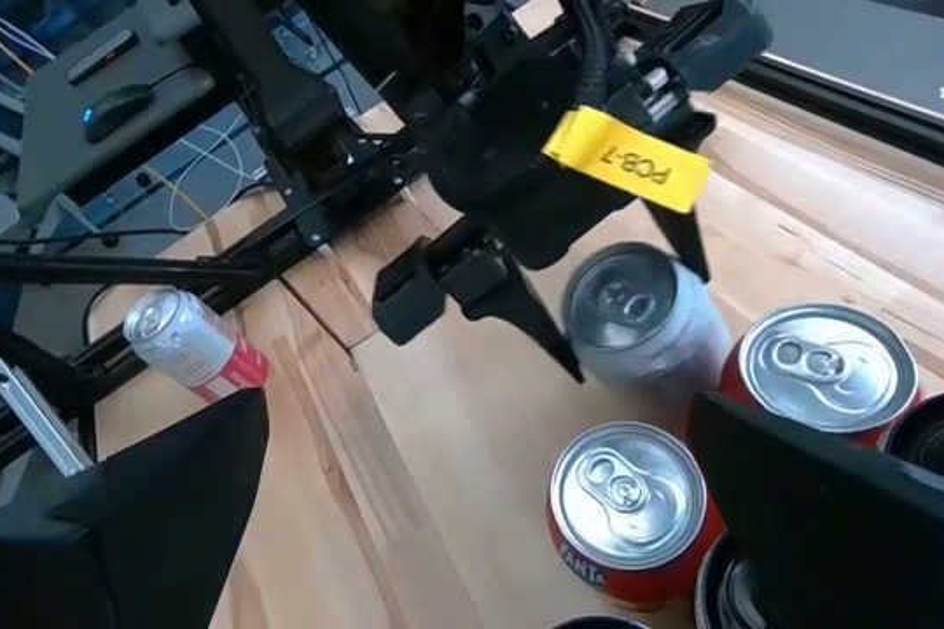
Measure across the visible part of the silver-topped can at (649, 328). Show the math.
Actual size ≈ 6.3 cm
Opposite edges: (601, 381), (697, 277)
Size in pixels = √((697 - 601)² + (381 - 277)²) = 142 px
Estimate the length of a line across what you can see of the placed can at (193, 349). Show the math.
Actual size ≈ 6.3 cm
Opposite edges: (172, 378), (219, 317)
Size in pixels = √((219 - 172)² + (378 - 317)²) = 77 px
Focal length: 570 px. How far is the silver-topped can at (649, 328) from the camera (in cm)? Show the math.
Distance from the camera = focal length · actual size / size in pixels = 570 · 6.3 / 142 = 25.3 cm
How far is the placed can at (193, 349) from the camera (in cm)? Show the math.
Distance from the camera = focal length · actual size / size in pixels = 570 · 6.3 / 77 = 46.6 cm
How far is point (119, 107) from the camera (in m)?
0.898
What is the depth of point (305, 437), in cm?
48.7
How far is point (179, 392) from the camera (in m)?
0.586
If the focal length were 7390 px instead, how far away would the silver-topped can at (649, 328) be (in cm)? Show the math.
Distance from the camera = focal length · actual size / size in pixels = 7390 · 6.3 / 142 = 327.9 cm
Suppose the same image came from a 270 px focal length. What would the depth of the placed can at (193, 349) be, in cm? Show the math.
Distance from the camera = focal length · actual size / size in pixels = 270 · 6.3 / 77 = 22.1 cm
